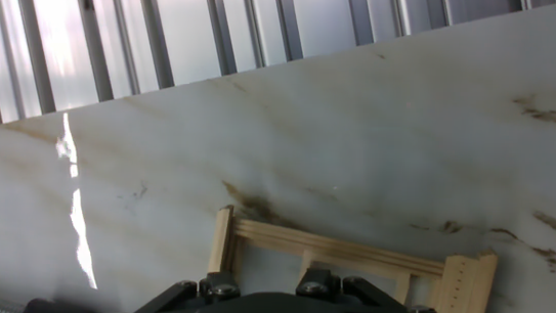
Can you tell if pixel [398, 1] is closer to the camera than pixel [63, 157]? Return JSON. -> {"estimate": true}
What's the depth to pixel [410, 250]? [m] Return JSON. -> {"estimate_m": 0.264}
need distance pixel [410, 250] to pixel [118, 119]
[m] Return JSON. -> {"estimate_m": 0.191}
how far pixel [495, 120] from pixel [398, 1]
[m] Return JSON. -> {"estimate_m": 0.083}
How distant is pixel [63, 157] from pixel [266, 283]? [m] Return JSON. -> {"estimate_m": 0.150}
